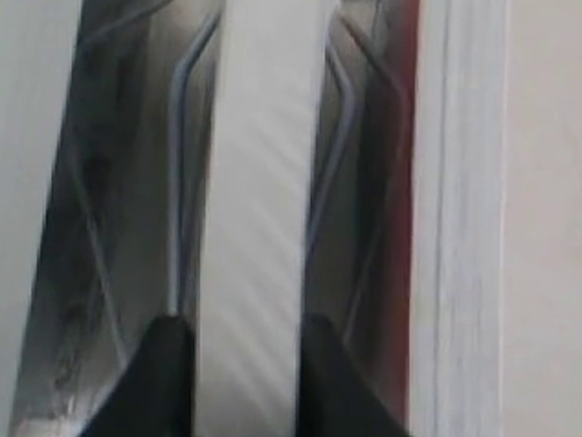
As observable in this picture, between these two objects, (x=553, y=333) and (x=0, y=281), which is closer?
(x=0, y=281)

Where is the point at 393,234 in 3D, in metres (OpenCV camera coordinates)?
(0.019, 0.003, 0.171)

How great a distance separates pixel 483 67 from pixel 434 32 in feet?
0.035

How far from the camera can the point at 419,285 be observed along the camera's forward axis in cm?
15.4

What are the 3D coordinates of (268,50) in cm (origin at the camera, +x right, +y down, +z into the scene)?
(-0.2, -1.8, 9.8)

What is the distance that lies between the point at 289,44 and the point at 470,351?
0.075 metres

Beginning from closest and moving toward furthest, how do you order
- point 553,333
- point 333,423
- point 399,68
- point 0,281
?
point 333,423
point 0,281
point 399,68
point 553,333

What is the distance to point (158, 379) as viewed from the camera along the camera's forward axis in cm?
9.8

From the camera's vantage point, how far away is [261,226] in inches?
3.81

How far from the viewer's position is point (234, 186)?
9.7 centimetres

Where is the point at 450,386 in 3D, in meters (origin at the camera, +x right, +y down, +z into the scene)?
(0.026, 0.027, 0.153)

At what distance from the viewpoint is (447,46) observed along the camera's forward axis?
6.27 inches

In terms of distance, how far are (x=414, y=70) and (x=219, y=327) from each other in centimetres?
8.2

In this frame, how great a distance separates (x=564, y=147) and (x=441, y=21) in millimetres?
232

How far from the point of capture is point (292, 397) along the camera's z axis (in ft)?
0.320

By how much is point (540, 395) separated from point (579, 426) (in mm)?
18

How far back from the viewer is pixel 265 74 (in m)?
0.098

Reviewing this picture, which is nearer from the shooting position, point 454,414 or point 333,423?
point 333,423

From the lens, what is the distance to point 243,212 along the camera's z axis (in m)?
0.097

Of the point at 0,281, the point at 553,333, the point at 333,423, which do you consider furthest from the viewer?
the point at 553,333

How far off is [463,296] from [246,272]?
0.222 feet

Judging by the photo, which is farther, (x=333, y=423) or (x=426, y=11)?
(x=426, y=11)

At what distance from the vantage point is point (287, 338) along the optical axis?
0.097m
